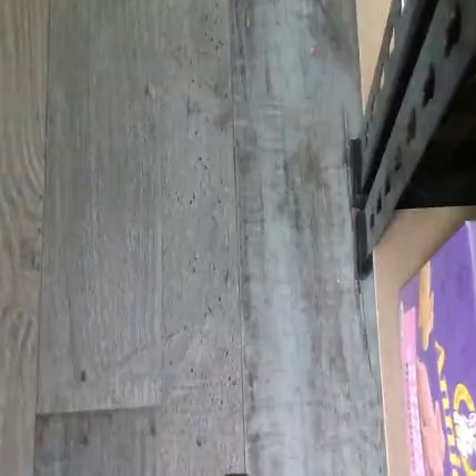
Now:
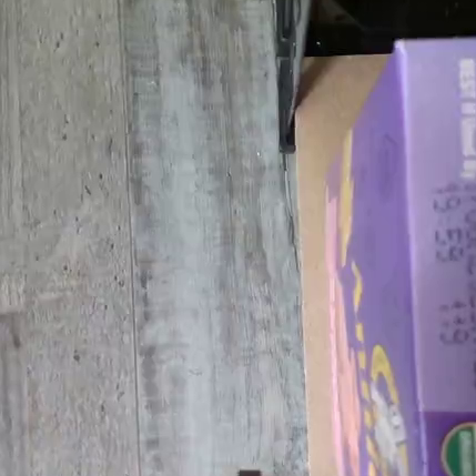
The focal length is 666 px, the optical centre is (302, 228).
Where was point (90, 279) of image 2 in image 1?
[210, 379]
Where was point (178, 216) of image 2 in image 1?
[277, 330]
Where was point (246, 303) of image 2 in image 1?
[331, 399]
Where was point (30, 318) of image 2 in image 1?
[164, 411]
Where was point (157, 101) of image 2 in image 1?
[262, 242]
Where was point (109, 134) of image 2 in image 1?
[226, 267]
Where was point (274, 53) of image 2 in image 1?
[349, 205]
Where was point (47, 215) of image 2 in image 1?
[179, 329]
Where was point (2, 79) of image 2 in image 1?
[150, 228]
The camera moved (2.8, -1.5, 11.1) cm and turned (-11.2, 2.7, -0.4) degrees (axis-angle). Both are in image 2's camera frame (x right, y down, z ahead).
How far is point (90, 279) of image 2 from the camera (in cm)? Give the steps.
Match in image 1: (210, 379)
Lens distortion: small
Corrected for the turn = (210, 379) rotated by (11.2, -2.7, 0.4) degrees = (180, 246)
Disparity in x = 180 − 90 = 90 px
Pixels from centre = 180 − 302 = -122 px
Depth = (focal length × move right − pixels from centre × move ahead) / disparity = (666 × 2.8 − (-122) × 11.1) / 90 = (1864.8 − (-1354.2)) / 90 = 3219 / 90 = 35.8 cm
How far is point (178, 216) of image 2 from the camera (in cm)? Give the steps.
Match in image 1: (277, 330)
Lens distortion: small
Corrected for the turn = (277, 330) rotated by (11.2, -2.7, 0.4) degrees = (246, 199)
Disparity in x = 246 − 178 = 68 px
Pixels from centre = 246 − 302 = -56 px
Depth = (focal length × move right − pixels from centre × move ahead) / disparity = (666 × 2.8 − (-56) × 11.1) / 68 = (1864.8 − (-621.6)) / 68 = 2486.4 / 68 = 36.6 cm
